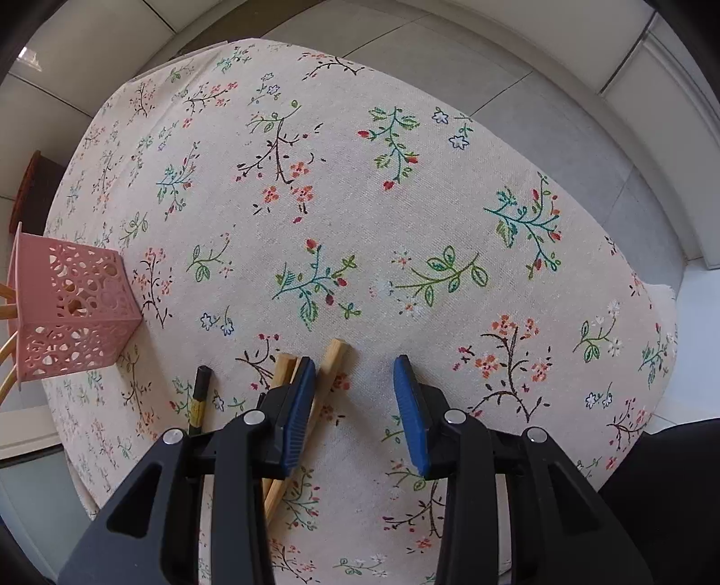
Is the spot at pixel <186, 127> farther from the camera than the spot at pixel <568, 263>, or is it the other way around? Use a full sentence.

Of the spot at pixel <186, 127> and the spot at pixel <568, 263>, the more distant from the viewpoint is the spot at pixel <186, 127>.

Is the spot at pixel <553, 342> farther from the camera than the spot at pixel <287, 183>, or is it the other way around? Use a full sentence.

Of the spot at pixel <553, 342> and the spot at pixel <287, 183>, the more distant from the viewpoint is the spot at pixel <287, 183>.

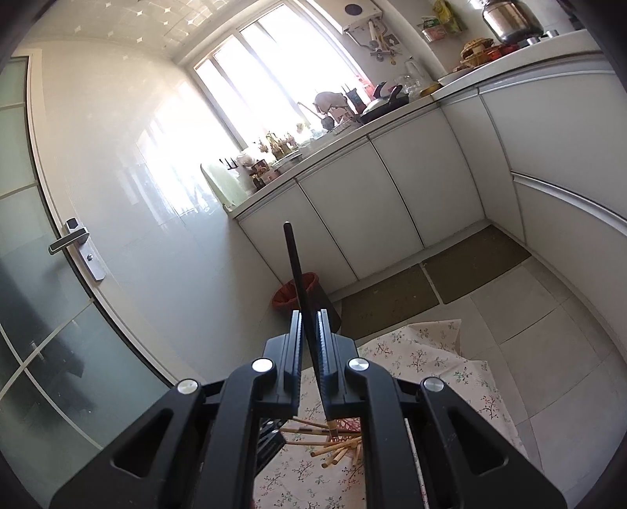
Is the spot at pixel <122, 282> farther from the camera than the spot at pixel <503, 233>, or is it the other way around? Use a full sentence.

Of the spot at pixel <122, 282> and the spot at pixel <503, 233>, the more distant from the viewpoint is the spot at pixel <503, 233>.

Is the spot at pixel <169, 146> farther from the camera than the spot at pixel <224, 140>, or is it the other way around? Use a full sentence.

Of the spot at pixel <169, 146> and the spot at pixel <224, 140>, the more distant from the viewpoint is the spot at pixel <224, 140>.

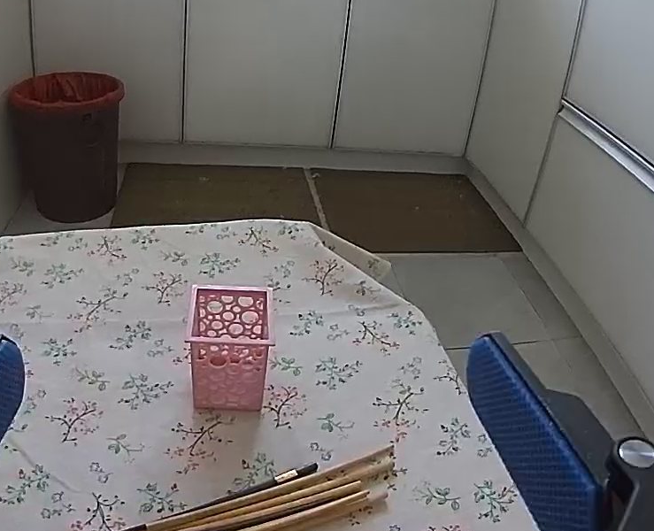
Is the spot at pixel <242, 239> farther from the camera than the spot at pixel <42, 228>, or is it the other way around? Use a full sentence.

Of the spot at pixel <242, 239> and the spot at pixel <42, 228>, the more distant from the viewpoint is the spot at pixel <42, 228>.

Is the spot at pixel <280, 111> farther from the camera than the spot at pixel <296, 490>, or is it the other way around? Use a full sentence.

Of the spot at pixel <280, 111> and the spot at pixel <296, 490>, the more distant from the viewpoint is the spot at pixel <280, 111>.

